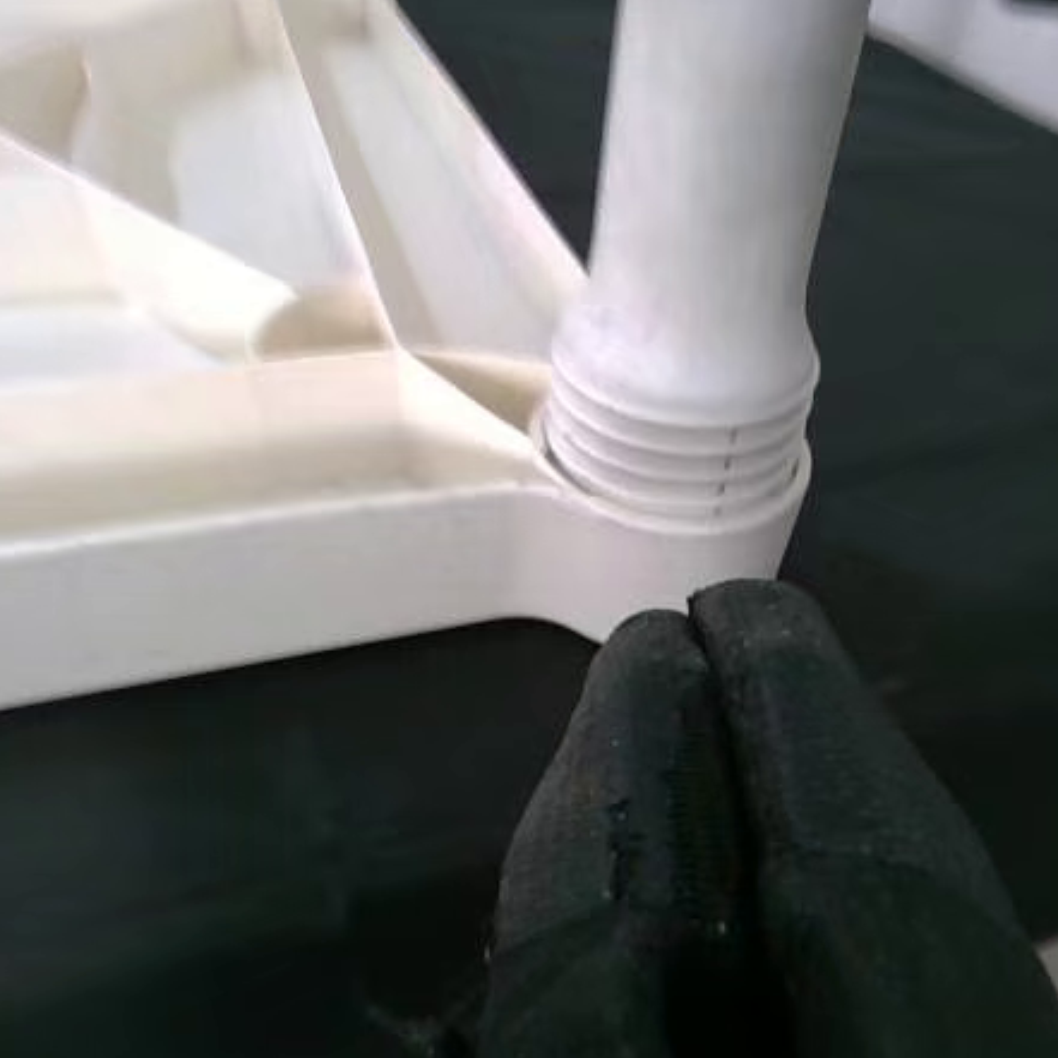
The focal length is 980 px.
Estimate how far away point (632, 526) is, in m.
0.20
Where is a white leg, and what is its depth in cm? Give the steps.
Location: (684, 356)
Edges: (599, 212), (812, 245)
Apparent span = sqrt((812 - 599)**2 + (245 - 212)**2) = 216 px
Actual span ~ 3.8 cm
Depth = focal length * actual span / apparent span = 980 * 3.8 / 216 = 17.2 cm
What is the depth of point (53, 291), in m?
0.27
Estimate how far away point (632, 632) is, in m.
0.09
